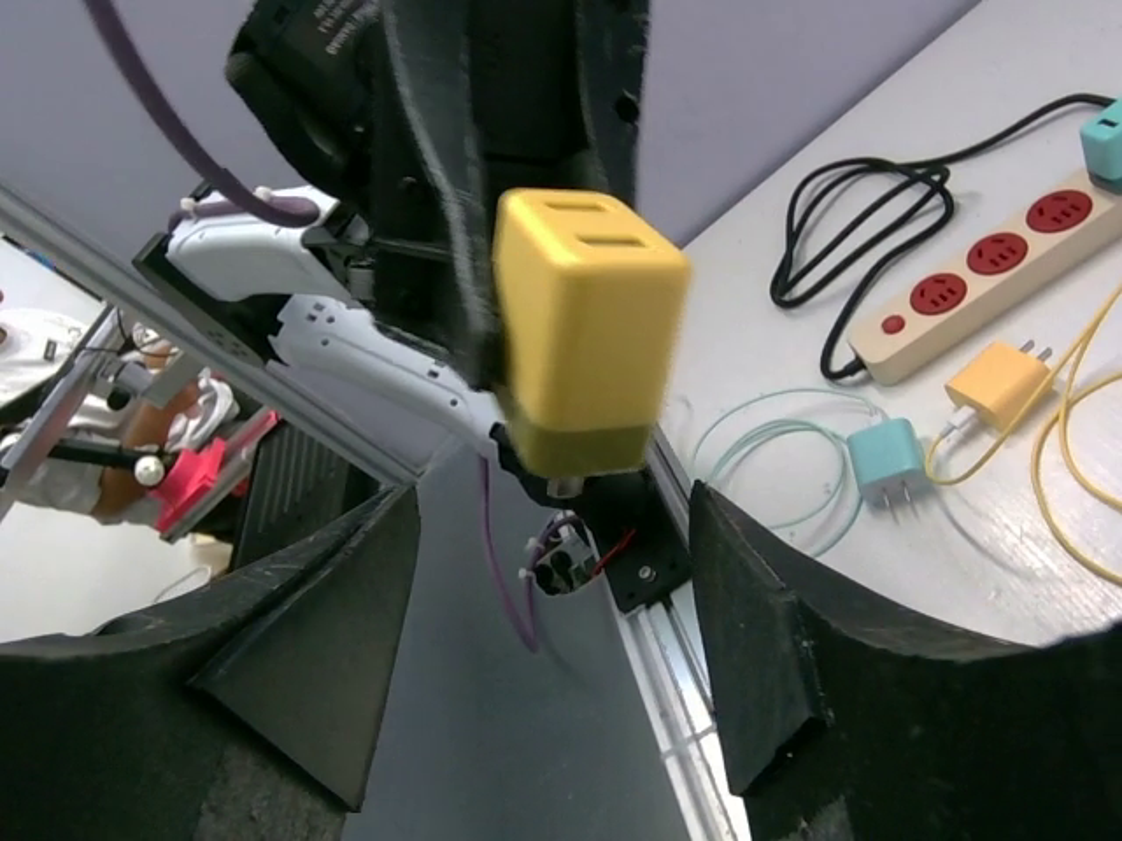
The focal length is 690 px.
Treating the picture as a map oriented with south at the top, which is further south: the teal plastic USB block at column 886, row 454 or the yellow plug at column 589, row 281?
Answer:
the yellow plug
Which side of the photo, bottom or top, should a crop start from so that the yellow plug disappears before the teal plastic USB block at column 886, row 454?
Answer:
top
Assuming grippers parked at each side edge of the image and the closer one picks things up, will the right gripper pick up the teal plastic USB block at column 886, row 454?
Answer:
yes
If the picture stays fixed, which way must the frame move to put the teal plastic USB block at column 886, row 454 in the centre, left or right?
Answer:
right
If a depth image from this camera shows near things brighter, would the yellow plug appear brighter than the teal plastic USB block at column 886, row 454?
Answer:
yes
